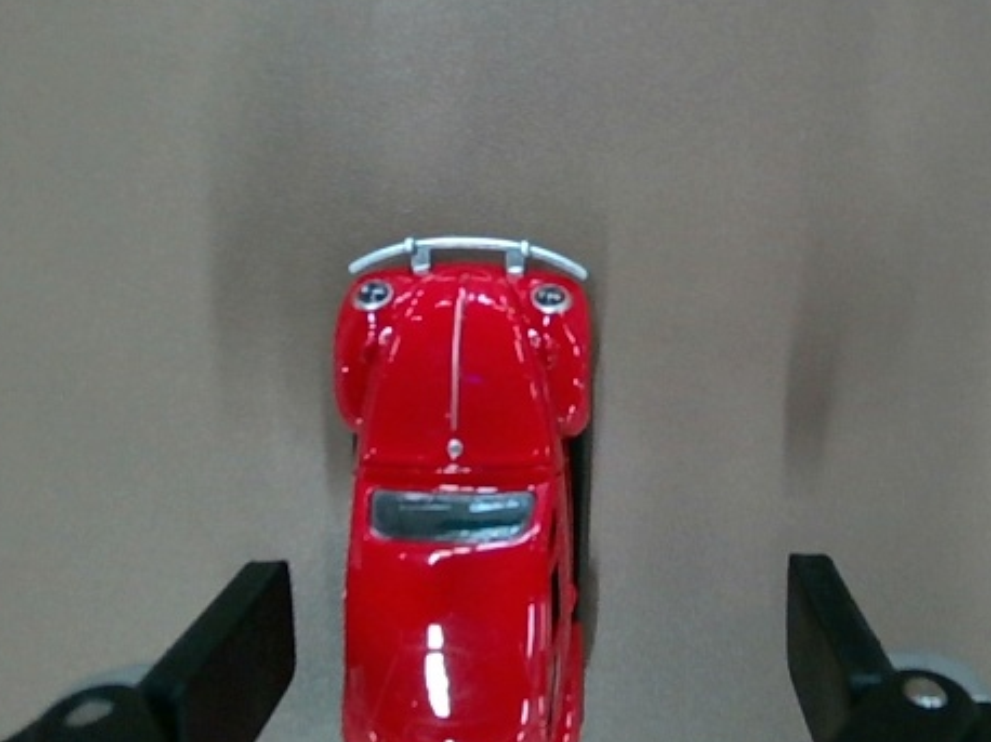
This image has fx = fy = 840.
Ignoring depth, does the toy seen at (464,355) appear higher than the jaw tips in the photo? Yes.
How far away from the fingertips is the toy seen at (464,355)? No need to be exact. Approximately 2 inches.
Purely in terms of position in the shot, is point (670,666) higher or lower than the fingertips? Lower.
